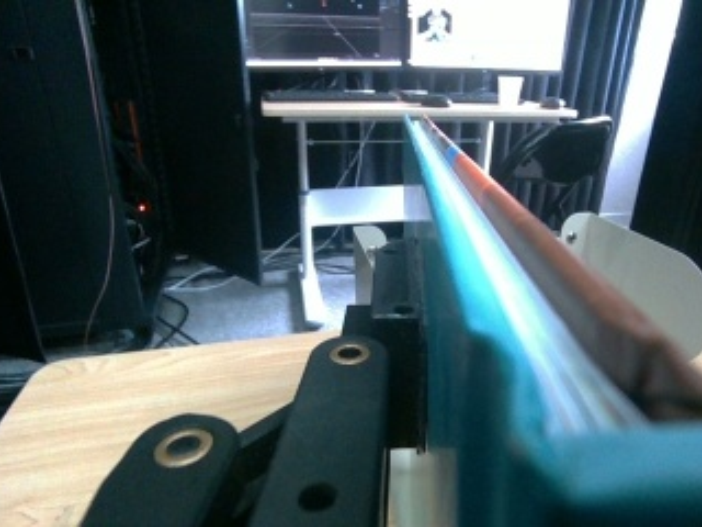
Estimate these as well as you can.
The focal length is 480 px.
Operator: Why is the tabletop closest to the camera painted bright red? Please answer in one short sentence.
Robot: It isn't red; the nearest tabletop has a light wood-grain look.
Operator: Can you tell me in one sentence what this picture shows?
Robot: A black jointed mechanism and a long teal-edged object are seen up close over a light wooden surface, with a desk holding two screens in the background.
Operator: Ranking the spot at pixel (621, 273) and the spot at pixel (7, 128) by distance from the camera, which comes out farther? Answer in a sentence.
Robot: Seen from the camera, of the spot at pixel (621, 273) and the spot at pixel (7, 128) the further one is the spot at pixel (7, 128).
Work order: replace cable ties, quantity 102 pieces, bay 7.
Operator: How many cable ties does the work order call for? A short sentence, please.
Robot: The work order calls for 102 pieces.
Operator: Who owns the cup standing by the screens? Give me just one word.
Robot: Unknown
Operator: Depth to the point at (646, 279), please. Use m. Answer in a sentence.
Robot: Relative to the camera, the point at (646, 279) sits at a depth of 0.33 m.
